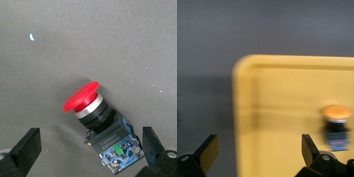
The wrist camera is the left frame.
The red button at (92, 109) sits 3.5 cm from the gripper's fingertips.
